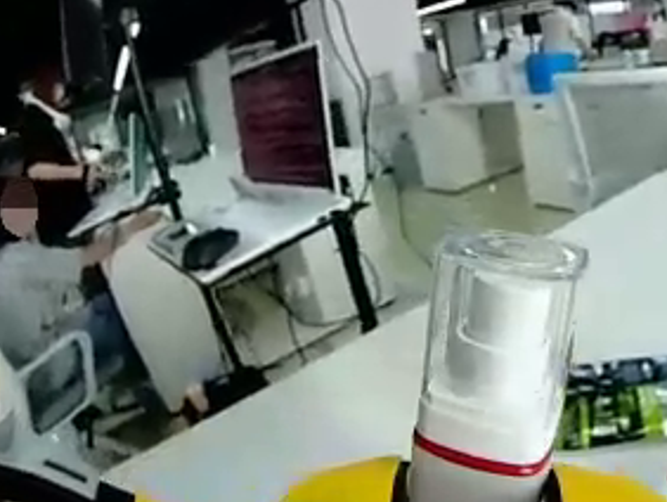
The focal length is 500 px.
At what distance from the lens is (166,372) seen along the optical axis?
6.088ft

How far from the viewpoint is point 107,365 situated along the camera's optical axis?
161.6 cm

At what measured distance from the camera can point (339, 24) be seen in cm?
441.0

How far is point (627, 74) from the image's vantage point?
907mm

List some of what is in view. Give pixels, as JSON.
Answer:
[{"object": "clear-capped bottle", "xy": [478, 448]}]

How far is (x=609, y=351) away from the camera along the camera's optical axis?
1.446 feet

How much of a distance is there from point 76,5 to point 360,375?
1.31 metres

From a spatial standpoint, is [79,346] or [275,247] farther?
[79,346]

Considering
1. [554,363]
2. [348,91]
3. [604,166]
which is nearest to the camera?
[554,363]

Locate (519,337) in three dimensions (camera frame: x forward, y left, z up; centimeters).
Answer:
(8.2, -3.2, -1.5)

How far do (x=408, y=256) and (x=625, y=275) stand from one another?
2340mm

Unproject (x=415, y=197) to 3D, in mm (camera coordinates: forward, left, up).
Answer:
(4023, -661, 433)

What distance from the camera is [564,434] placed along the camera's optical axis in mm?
360

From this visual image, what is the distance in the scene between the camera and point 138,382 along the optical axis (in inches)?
71.99

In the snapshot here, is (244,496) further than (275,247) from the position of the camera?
No

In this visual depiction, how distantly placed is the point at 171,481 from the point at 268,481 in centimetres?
11.7

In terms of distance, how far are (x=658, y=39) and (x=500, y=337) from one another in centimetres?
583.0

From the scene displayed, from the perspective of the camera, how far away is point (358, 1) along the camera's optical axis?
14.381 ft
